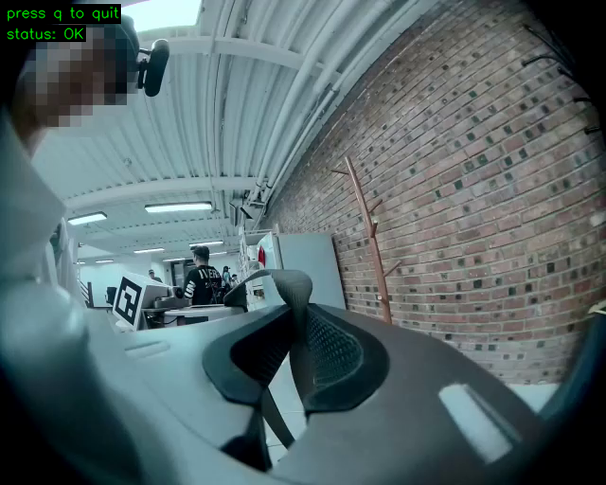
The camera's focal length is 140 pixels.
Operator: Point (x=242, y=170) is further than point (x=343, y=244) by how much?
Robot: Taking point (x=343, y=244) as the reference, point (x=242, y=170) is farther away by 1.004 m.
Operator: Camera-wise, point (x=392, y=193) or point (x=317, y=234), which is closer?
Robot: In the depth comparison of point (x=392, y=193) and point (x=317, y=234), the closer one is point (x=392, y=193).
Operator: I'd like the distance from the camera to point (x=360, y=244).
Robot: Looking through the camera, point (x=360, y=244) is about 1.029 m away.
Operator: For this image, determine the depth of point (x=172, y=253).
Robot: The estimated depth of point (x=172, y=253) from the camera is 3.934 m.
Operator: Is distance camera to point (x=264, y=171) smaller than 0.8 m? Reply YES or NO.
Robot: NO
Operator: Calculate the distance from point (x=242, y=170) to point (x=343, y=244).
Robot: Going straight from point (x=242, y=170) to point (x=343, y=244) covers 2.088 m.
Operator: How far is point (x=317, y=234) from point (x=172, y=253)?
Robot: distance from point (x=317, y=234) to point (x=172, y=253) is roughly 5.445 m
